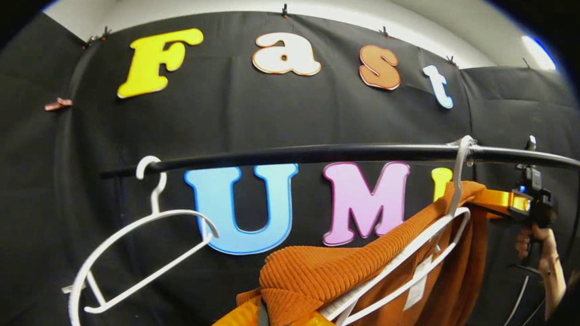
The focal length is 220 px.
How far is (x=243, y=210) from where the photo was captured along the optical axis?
58.2 cm

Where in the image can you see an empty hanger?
(128,253)

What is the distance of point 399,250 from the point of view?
0.438 feet

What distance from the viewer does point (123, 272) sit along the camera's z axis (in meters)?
0.477

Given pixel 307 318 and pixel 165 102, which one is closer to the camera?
pixel 307 318

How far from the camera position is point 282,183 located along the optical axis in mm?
612

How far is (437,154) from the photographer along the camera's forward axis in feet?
0.566

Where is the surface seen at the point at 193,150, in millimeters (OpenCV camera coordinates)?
(-275, -48, 580)

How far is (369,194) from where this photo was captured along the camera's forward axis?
679 mm

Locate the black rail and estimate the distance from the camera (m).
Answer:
[339,151], 0.199 m

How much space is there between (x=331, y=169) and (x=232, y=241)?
1.235 ft

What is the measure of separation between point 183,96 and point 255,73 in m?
0.239

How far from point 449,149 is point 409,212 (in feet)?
2.235

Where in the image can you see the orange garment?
[339,267]

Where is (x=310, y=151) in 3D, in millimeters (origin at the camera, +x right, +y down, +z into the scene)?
(19, -12, 206)

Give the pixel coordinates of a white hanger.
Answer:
(413,267)

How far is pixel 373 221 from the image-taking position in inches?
26.57

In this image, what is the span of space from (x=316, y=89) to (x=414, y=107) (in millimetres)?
444

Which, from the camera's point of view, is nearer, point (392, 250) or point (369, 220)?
point (392, 250)

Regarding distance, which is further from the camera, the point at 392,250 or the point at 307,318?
the point at 392,250

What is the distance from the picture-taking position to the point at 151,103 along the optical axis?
565mm
